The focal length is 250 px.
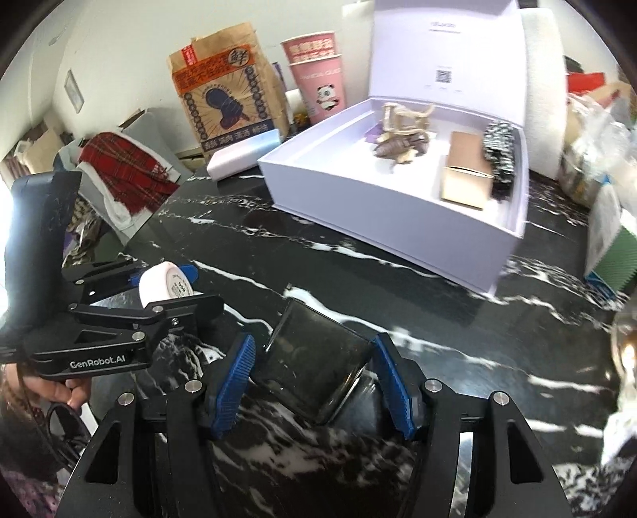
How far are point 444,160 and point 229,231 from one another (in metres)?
0.26

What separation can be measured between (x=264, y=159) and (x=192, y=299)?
0.487 feet

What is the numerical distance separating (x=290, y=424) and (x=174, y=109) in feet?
3.80

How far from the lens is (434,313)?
146mm

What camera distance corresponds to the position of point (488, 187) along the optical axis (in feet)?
0.53

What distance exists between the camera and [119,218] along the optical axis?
650 mm

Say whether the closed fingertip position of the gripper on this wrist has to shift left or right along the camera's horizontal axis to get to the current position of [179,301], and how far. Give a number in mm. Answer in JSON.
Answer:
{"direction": "left", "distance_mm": 84}

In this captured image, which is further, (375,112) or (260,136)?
(260,136)

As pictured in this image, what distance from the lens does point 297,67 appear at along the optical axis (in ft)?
0.90

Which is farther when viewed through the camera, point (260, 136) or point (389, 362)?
point (260, 136)

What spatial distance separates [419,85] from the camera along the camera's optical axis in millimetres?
234

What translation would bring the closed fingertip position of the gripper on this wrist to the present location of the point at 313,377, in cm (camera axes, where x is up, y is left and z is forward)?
(-1.6, 0.1, -1.5)

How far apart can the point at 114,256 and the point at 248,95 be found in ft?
2.84

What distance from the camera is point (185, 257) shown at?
0.24 m

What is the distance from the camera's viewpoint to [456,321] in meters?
0.14

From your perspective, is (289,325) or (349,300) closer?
(289,325)

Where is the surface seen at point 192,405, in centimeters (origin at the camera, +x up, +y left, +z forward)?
(-4.2, 3.8, 6.2)

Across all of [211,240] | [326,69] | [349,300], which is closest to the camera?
[349,300]

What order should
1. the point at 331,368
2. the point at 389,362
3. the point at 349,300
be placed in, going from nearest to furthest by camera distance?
the point at 389,362, the point at 331,368, the point at 349,300

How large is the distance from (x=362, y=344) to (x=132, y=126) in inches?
43.85

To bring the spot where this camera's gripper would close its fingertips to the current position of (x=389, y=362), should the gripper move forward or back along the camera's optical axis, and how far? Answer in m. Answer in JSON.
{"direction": "back", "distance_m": 0.042}

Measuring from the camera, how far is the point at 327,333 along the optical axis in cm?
12.1

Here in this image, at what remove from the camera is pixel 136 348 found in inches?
3.64

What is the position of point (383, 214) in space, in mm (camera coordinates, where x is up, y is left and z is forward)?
(39, -48, 161)

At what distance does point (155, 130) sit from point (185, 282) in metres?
0.97

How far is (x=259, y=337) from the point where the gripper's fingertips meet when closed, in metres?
0.05

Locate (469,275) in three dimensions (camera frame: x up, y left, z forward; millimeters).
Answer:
(-2, -104, 141)
